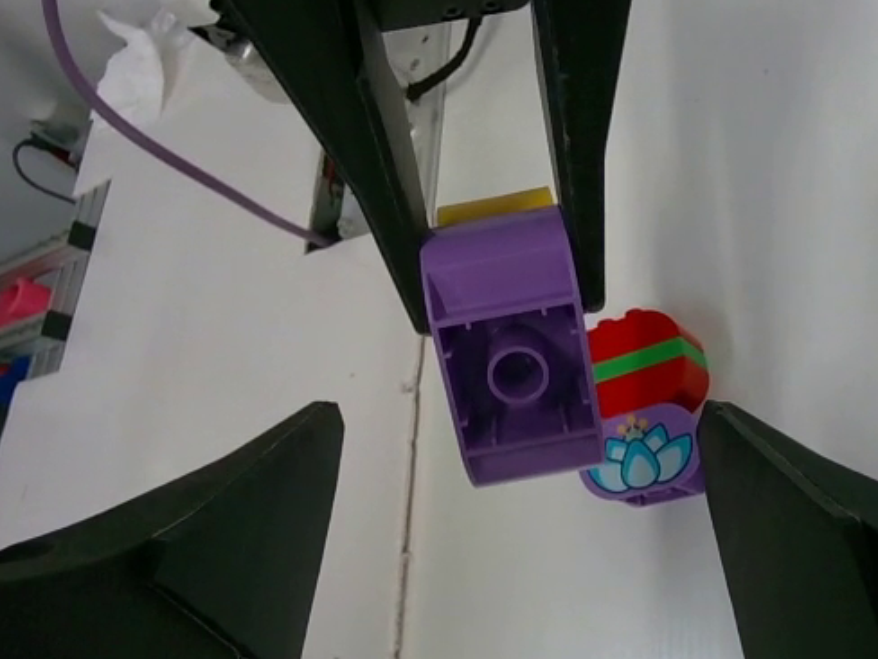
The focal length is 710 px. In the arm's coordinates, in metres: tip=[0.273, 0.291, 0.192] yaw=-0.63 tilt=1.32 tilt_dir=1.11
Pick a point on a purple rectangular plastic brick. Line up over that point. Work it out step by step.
Purple rectangular plastic brick: pixel (504, 305)
Going straight down, the gripper lands at: (544, 436)
Error right in the image ≈ 0.004 m
Error up in the image ≈ 0.022 m
Image right, in the arm's axes = (cos(yaw), sin(yaw)) = (cos(-0.63), sin(-0.63)) = (0.808, -0.589)
Image up, in the arm's axes = (-sin(yaw), cos(yaw)) = (0.589, 0.808)
Move = error right · image right + error up · image up = 0.004 · (0.808, -0.589) + 0.022 · (0.589, 0.808) = (0.016, 0.015) m
Goal = tip + move = (0.273, 0.291) + (0.016, 0.015) = (0.289, 0.306) m
Length of the move = √(0.016² + 0.015²) = 0.022 m
Lined up to begin with (within 0.02 m)? 0.022 ≥ 0.02, so no
